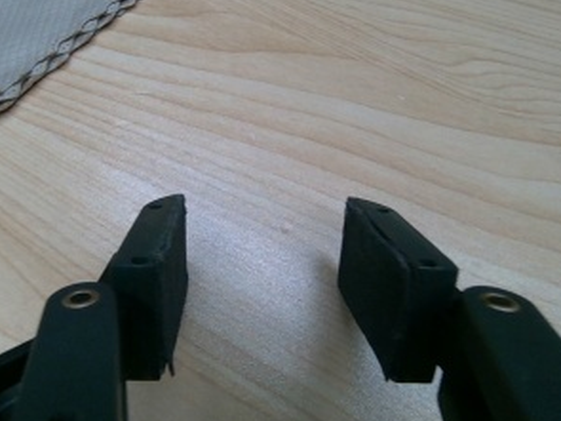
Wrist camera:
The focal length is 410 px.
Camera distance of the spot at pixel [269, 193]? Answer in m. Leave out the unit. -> 0.124
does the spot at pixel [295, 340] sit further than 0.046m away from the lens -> yep
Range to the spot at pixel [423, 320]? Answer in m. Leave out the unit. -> 0.070
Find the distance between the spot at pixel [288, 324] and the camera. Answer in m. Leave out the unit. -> 0.104
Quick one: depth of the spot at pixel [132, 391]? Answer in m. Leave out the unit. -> 0.091
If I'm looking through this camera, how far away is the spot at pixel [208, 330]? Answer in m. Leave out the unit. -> 0.100
